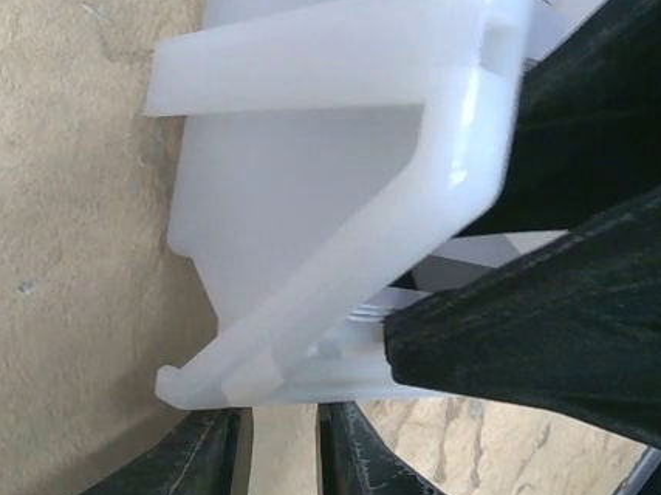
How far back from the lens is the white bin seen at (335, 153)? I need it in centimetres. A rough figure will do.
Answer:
10
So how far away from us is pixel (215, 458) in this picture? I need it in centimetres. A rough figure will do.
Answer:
10
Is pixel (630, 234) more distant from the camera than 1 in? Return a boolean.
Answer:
True
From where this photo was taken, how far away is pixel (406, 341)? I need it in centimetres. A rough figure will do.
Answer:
11
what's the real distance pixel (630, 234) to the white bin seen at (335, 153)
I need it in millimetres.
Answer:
40
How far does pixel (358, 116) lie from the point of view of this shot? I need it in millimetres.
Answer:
92
